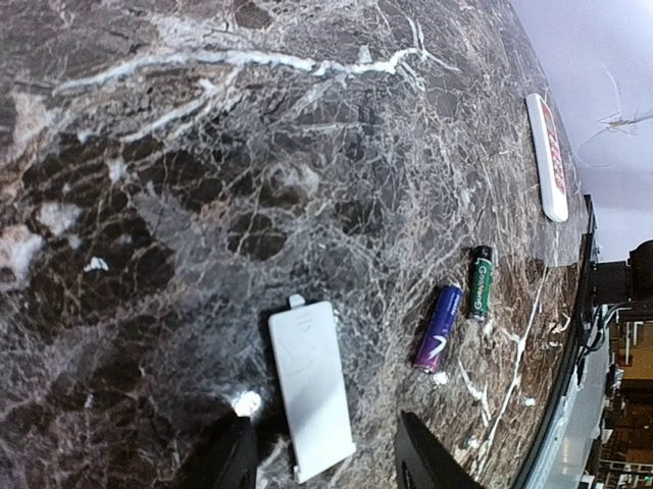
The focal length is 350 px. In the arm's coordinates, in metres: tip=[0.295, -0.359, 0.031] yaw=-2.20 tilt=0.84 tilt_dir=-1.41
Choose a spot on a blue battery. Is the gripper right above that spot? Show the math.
Blue battery: pixel (443, 318)
Spot straight below the gripper: (294, 416)
Error right in the image ≈ 0.075 m
Error up in the image ≈ 0.028 m
Image right, in the arm's axes = (cos(yaw), sin(yaw)) = (cos(-2.20), sin(-2.20)) = (-0.589, -0.808)
Image up, in the arm's axes = (-sin(yaw), cos(yaw)) = (0.808, -0.589)
Move = error right * image right + error up * image up = 0.075 * (-0.589, -0.808) + 0.028 * (0.808, -0.589) = (-0.022, -0.077) m
Target = tip + move = (0.295, -0.359) + (-0.022, -0.077) = (0.273, -0.436) m
Length of the move = sqrt((-0.022)^2 + (-0.077)^2) = 0.080 m
Lined up (within 0.02 m)? 0.080 >= 0.02, so no
